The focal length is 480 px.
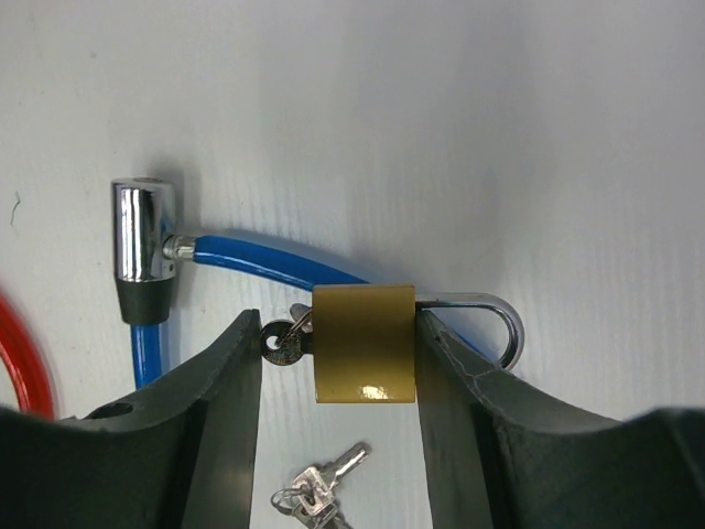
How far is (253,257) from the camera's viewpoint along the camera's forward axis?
7.47 inches

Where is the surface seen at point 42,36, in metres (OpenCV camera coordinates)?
(-0.136, -0.100, 0.206)

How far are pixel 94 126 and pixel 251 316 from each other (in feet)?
0.446

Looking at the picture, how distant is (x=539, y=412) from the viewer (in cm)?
7.1

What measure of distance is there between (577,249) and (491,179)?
0.041 meters

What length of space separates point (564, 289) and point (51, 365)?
24.5cm

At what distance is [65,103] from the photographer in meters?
0.210

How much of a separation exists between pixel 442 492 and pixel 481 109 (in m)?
0.132

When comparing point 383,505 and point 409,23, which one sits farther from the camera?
point 383,505

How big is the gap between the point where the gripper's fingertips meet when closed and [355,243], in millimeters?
52

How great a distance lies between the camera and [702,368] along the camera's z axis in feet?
0.581

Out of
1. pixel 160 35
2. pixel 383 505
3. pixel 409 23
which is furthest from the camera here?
pixel 383 505

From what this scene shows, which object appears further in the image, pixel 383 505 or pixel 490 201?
pixel 383 505

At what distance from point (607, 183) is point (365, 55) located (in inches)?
3.96

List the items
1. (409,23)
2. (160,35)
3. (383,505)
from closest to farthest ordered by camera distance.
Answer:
(409,23) < (160,35) < (383,505)

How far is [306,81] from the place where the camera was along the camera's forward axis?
18.6 centimetres

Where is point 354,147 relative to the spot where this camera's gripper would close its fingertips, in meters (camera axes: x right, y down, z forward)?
(0.004, -0.063, 0.038)

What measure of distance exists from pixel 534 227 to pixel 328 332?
0.091 m

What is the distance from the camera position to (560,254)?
180 millimetres

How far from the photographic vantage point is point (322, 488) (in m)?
0.217

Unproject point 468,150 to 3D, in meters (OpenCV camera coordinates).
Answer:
(0.044, -0.043, 0.179)

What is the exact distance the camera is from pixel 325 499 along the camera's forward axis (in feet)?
0.714

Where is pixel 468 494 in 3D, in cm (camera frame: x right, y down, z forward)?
(1.9, 3.8, 7.8)

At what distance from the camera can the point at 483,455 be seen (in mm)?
69

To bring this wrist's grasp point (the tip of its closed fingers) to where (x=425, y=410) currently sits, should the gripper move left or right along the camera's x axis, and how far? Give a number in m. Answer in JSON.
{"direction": "right", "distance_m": 0.022}

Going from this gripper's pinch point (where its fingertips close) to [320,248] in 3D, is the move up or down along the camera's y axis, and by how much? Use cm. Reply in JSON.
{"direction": "up", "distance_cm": 2.4}

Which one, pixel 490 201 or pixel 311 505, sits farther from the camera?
pixel 311 505
